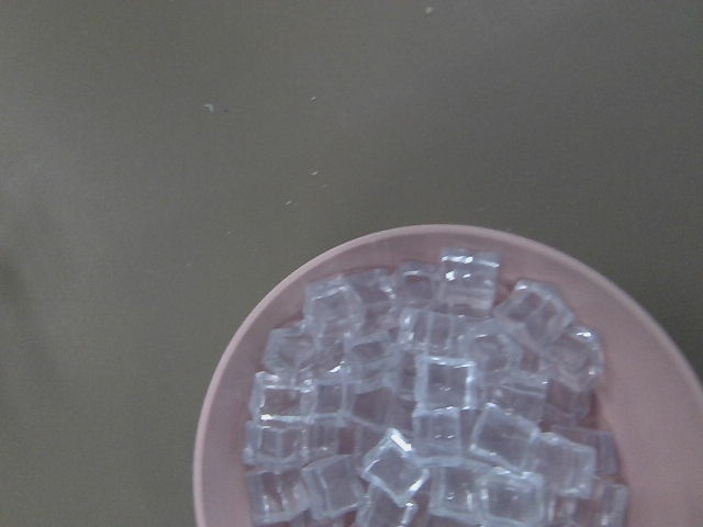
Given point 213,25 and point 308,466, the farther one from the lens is point 213,25.
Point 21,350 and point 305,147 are 0.228m apart.
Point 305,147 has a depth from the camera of 0.322m.
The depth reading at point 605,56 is 0.302m.
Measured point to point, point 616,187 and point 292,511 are 0.244m apart.
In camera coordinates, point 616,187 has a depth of 0.291m.
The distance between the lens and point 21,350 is 0.332m.
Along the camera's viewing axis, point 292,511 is 0.232m out.
